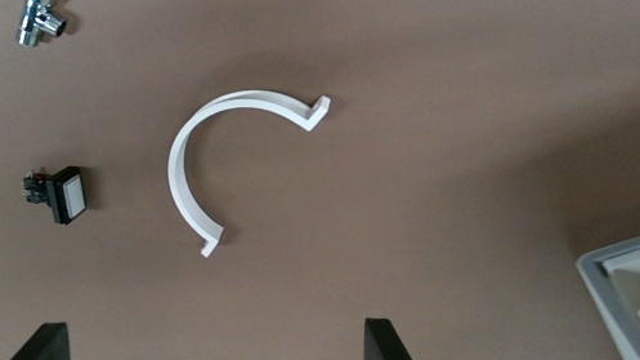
How far left or right of the fingertips is the white curved clip @ [178, 164]? Measure in cm. Use a full sentence. -> Seen from the wrist camera, the white curved clip @ [178, 164] is offset from the fingertips by 5.9 cm left.
Where's the metal fitting @ [39, 14] relative to the claw, left or right? Use a full sentence. -> To line up with the metal fitting @ [39, 14], the gripper must shift left.
How far is it from the fingertips to the small black switch @ [62, 192]? Measure in cm. Use a full sentence. -> From the fingertips, the distance to the small black switch @ [62, 192] comes to 36.4 cm.
What's the camera's distance to the metal fitting @ [39, 14]? Measure in cm. Use a full sentence. -> Judging by eye, the metal fitting @ [39, 14] is 43.0 cm from the camera.
